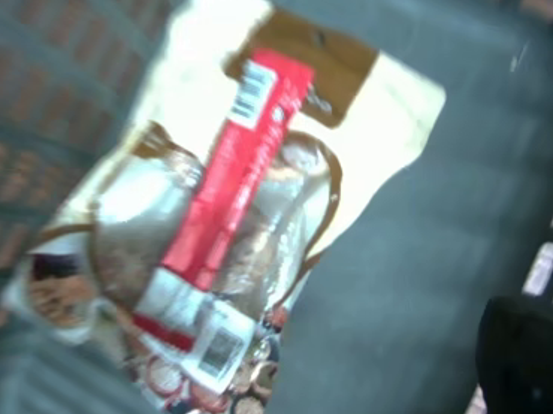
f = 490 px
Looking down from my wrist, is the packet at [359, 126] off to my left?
No
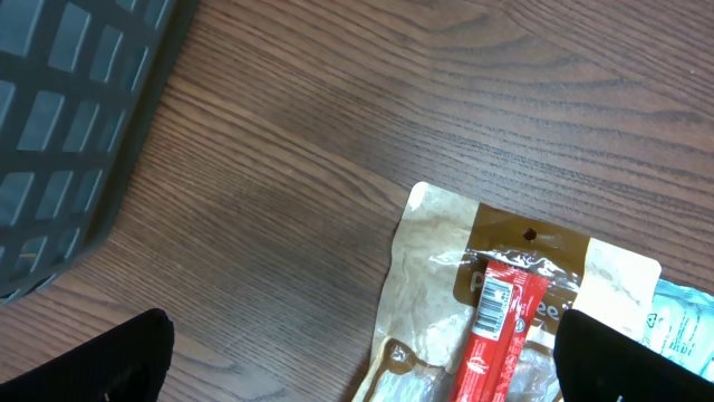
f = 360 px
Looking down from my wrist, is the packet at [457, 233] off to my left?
No
